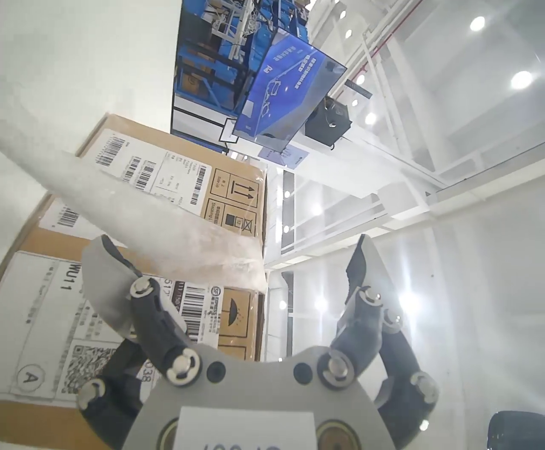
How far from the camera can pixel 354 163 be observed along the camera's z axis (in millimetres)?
4070

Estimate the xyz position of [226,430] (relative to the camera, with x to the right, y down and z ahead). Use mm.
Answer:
(-8, 50, 48)

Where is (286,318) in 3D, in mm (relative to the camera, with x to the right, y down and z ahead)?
(702, 2407, 5431)

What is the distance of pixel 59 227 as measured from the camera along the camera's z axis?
0.122 m

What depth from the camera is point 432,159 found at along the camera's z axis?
12.486 ft

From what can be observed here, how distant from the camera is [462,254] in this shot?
12.480 ft

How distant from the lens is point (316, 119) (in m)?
3.471

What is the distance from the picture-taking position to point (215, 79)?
2.451 metres

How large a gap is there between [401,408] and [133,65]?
31.2cm

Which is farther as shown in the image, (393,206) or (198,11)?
(393,206)

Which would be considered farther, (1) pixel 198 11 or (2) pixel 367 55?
(2) pixel 367 55

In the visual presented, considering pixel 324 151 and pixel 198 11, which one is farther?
pixel 324 151

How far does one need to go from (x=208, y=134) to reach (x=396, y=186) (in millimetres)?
4050

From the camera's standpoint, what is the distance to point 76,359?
0.099 metres

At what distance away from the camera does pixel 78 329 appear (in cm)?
10.5

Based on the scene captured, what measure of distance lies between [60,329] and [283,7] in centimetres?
560.6

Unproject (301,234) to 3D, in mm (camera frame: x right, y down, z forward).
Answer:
(1168, 158, 5813)

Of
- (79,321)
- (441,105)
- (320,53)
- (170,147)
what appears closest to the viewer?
(79,321)

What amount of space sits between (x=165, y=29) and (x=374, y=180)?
195.80 inches

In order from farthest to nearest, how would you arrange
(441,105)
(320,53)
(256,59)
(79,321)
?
(441,105)
(256,59)
(320,53)
(79,321)

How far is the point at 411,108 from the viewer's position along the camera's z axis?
401.5 centimetres

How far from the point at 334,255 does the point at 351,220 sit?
104.2 cm

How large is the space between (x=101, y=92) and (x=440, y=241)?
221.25 inches
